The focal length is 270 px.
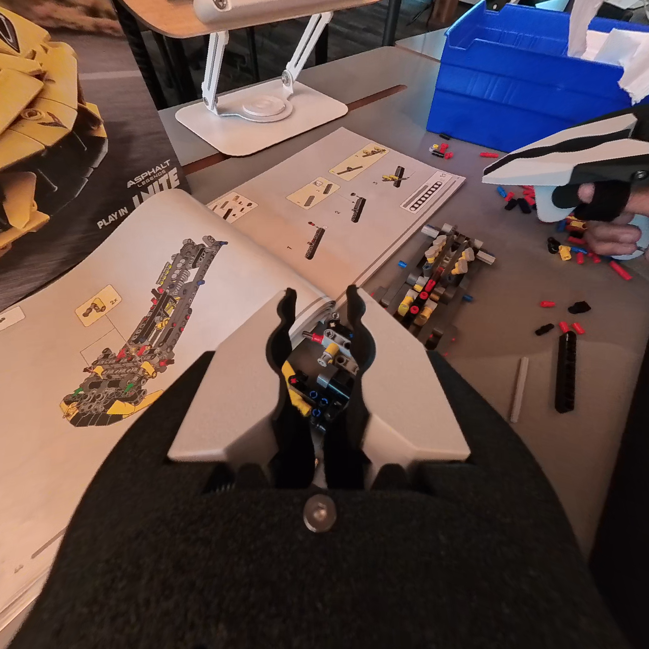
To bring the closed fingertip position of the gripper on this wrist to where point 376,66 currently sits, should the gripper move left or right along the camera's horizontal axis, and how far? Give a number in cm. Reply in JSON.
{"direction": "right", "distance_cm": 10.1}

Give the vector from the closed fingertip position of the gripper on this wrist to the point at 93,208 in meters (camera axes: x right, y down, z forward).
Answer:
(-0.199, -0.086, 0.083)

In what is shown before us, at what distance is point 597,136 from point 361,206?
19.6cm

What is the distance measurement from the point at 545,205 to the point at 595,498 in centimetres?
22.7

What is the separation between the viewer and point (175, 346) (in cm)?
20.3

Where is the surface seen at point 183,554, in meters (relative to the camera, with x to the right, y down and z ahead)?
(-0.023, 0.038, 0.045)

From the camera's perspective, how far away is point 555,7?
840 mm

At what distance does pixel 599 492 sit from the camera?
170 mm

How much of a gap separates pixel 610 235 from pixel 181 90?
207.0 centimetres

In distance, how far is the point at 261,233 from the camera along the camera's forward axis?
0.27m

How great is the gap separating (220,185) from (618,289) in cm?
42.5

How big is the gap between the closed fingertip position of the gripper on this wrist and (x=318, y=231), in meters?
0.15

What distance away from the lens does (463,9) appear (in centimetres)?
339.5

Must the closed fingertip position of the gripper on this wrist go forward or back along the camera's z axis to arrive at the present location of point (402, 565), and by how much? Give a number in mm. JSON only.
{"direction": "back", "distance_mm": 109}

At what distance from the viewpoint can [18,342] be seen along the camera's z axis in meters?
0.21

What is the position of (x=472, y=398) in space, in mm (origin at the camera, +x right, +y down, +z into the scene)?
(42, 21, 78)

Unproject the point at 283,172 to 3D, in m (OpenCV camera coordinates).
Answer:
(-0.050, -0.186, 0.333)

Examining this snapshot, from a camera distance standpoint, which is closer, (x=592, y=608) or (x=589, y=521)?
(x=592, y=608)

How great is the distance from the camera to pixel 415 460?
0.06m

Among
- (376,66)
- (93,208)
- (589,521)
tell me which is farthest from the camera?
(376,66)

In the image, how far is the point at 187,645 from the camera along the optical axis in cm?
3.6

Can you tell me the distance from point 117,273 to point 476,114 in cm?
46.4

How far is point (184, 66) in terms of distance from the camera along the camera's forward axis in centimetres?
144.9

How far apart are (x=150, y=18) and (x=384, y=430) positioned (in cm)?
35.5

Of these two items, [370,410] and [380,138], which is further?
[380,138]

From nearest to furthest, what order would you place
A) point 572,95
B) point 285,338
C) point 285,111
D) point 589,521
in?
point 285,338 < point 589,521 < point 572,95 < point 285,111

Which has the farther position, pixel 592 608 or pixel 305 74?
pixel 305 74
